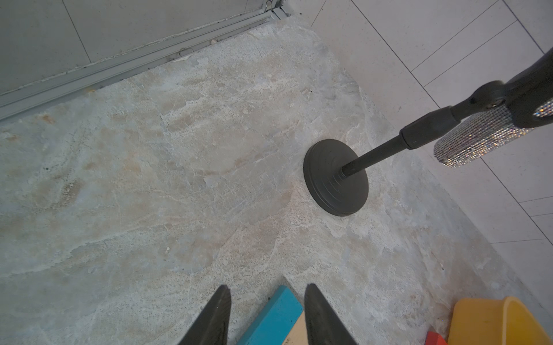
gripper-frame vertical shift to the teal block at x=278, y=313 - down 11 centimetres
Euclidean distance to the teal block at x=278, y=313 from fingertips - 12 centimetres
